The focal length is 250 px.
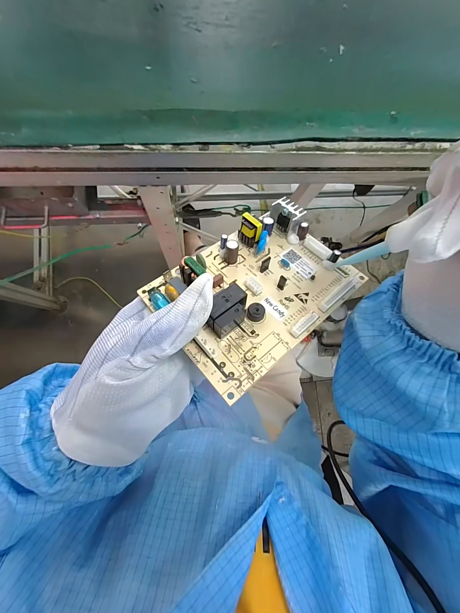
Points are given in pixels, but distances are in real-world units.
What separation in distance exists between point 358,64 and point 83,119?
343mm

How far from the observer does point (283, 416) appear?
401 millimetres

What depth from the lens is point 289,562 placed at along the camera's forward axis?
165 millimetres

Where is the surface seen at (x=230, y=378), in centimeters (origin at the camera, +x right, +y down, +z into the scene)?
(0.0, 4.3, 15.1)

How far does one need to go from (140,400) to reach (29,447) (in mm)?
70

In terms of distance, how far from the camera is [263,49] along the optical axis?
1.045 feet

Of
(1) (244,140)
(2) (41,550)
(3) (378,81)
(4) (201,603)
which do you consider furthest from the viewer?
(3) (378,81)

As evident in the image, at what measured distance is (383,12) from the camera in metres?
0.335

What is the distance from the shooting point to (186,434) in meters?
0.265

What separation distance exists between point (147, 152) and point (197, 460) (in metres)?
0.315

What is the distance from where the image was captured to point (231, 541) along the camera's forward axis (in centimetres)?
16.2

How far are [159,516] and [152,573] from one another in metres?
0.029

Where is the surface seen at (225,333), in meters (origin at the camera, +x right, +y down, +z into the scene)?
(-0.003, 0.018, 0.165)

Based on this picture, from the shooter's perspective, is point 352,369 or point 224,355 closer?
point 224,355

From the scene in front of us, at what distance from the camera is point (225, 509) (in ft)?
0.609

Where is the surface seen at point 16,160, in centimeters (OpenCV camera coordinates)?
(-22.8, -15.6, 27.1)

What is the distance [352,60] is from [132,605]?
1.838 ft

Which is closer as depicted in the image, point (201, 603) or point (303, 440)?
point (201, 603)

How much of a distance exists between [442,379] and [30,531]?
269 millimetres

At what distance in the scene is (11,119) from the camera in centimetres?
25.8

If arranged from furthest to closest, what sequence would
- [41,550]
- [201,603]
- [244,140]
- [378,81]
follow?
[378,81], [244,140], [41,550], [201,603]

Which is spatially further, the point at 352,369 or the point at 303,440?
the point at 303,440

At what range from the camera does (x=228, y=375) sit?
5.97 inches
